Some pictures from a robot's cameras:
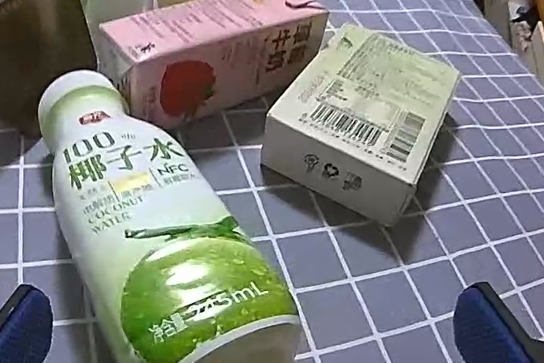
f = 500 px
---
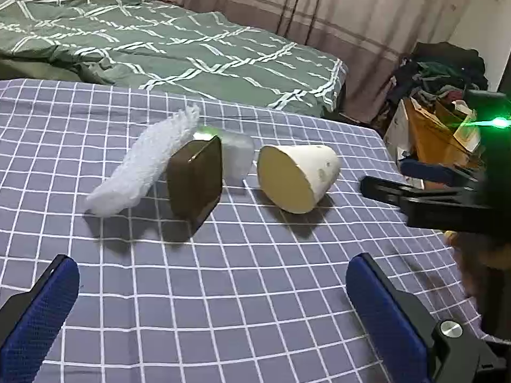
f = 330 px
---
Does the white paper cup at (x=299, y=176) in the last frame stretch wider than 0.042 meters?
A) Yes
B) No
A
